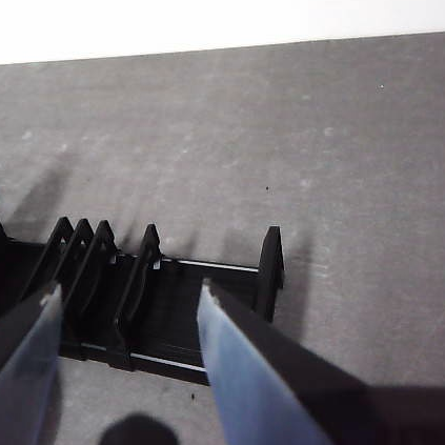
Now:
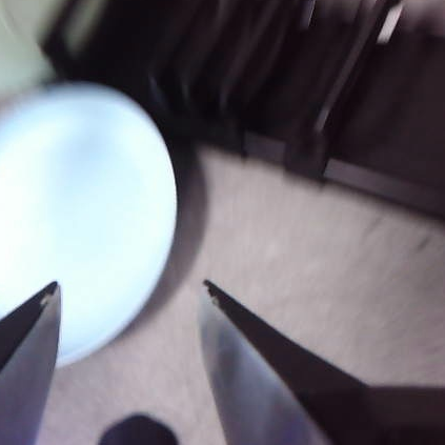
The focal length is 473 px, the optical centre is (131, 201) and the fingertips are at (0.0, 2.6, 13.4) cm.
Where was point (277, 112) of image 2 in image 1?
[101, 324]
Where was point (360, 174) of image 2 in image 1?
[152, 360]
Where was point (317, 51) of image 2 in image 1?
[121, 278]
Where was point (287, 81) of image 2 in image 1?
[106, 301]
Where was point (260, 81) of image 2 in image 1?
[88, 303]
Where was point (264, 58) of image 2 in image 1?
[88, 285]
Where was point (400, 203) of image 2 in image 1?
[175, 377]
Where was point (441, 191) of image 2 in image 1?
[194, 363]
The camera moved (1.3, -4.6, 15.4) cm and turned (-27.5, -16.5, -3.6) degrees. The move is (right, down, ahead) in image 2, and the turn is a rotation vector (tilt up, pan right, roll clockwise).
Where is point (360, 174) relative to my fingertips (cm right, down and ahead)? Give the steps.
Match in image 1: (152, 360)
Lens distortion: small
Without the rotation = (152, 360) rotated by (27.5, 16.5, 3.6) degrees = (290, 133)
Parallax in x = 290 - 360 = -70 px
Pixels from centre = 290 - 131 = 159 px
Depth = (focal length * move right - pixels from centre * move ahead) / parallax = (473 * 1.3 - 159 * 15.4) / (-70) = (614.9 - 2448.6) / (-70) = -1833.7 / (-70) = 26.2 cm
Right of the camera = (x - centre x) * depth / focal length = (360 - 131) * 26.2 / 473 = 12.7 cm
Down from the camera = (y - centre y) * depth / focal length = (174 - 201) * 26.2 / 473 = -1.5 cm
From the fingertips = (right, down, depth) - fingertips = (12.7, -1.5, 26.2) - (0.0, 2.6, 13.4) = (12.7, -4.1, 12.8) cm
Would the fingertips close on that exact spot? no
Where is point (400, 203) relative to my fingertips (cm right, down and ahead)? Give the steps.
Match in image 1: (175, 377)
Lens distortion: small
Without the rotation = (175, 377) rotated by (27.5, 16.5, 3.6) degrees = (311, 151)
Parallax in x = 311 - 400 = -89 px
Pixels from centre = 311 - 131 = 180 px
Depth = (focal length * move right - pixels from centre * move ahead) / parallax = (473 * 1.3 - 180 * 15.4) / (-89) = (614.9 - 2772) / (-89) = -2157.1 / (-89) = 24.2 cm
Right of the camera = (x - centre x) * depth / focal length = (400 - 131) * 24.2 / 473 = 13.8 cm
Down from the camera = (y - centre y) * depth / focal length = (203 - 201) * 24.2 / 473 = 0.1 cm
From the fingertips = (right, down, depth) - fingertips = (13.8, 0.1, 24.2) - (0.0, 2.6, 13.4) = (13.8, -2.5, 10.8) cm
Would the fingertips close on that exact spot? no
